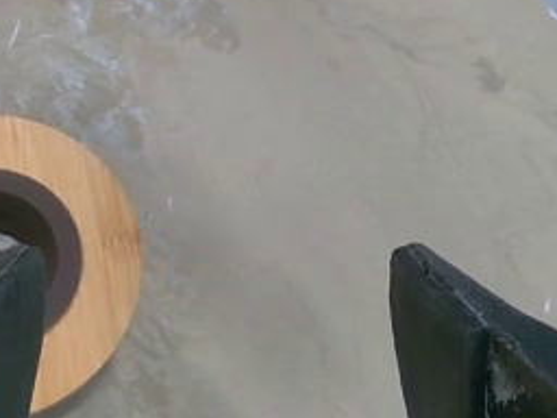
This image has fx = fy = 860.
Prompt: camera to the point at (18,181) longer than camera to the point at (505,103)? Return a boolean.
Response: false

Prompt: The point at (18,181) and the point at (505,103): distance? Tell me briefly.
Response: About 320 mm.

Prompt: How far does the camera sit from the point at (105,114)? Tell me briefly.
Response: About 444 mm.

Prompt: Camera-to-point at (381,238) range? Tell me briefly.
Response: It's about 458 mm away.

Prompt: In terms of distance to the camera, which is greater: the point at (414,310) or the point at (214,412)? Tell me briefly.
Response: The point at (214,412), by depth.

Prompt: How far off is the point at (290,123) from whoever took this picture? Tell me briefly.
Response: Approximately 467 mm.

Prompt: Determine the distance from the point at (105,114) to the point at (290,123). Tell me briefly.
Response: Somewhere around 100 mm.

Prompt: Can you measure the point at (381,238) to the point at (214,412)? Tell me briefly.
Response: Roughly 127 mm.

